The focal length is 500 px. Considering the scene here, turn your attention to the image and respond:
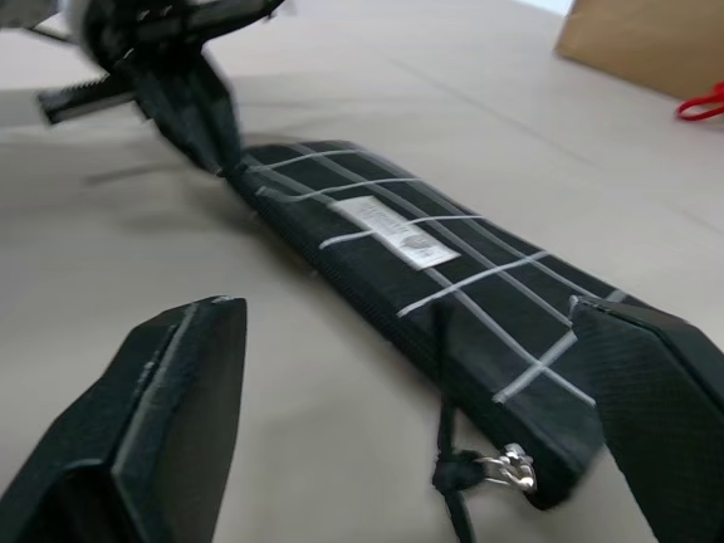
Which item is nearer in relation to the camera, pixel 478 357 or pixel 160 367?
pixel 160 367

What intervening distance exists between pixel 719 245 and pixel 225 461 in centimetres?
29.4

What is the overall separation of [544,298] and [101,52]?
0.721 ft

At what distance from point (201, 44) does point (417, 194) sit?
0.12 meters

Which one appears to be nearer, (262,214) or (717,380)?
(717,380)

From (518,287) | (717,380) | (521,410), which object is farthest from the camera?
(518,287)

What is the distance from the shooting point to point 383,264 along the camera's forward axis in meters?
0.19

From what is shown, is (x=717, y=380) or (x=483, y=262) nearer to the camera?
(x=717, y=380)

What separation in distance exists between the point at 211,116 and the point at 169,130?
20 millimetres

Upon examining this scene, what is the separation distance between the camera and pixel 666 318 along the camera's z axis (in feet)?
0.26

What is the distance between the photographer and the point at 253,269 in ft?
0.72

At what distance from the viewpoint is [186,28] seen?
219mm

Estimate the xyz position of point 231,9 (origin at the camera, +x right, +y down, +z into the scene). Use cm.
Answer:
(-6.1, -12.2, 22.7)

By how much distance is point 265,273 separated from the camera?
218mm

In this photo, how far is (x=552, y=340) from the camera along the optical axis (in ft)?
0.55

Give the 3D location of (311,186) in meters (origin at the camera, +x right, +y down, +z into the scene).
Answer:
(-0.024, -0.039, 0.230)

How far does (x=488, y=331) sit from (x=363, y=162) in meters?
0.13

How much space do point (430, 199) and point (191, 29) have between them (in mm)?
135

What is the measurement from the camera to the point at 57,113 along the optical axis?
8.49 inches

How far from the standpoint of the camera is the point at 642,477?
0.258 feet

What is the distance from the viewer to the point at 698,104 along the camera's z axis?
0.44 meters

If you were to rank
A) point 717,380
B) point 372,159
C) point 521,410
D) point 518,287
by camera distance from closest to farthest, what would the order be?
1. point 717,380
2. point 521,410
3. point 518,287
4. point 372,159

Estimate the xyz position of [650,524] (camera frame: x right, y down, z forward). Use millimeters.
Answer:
(45, 39, 78)
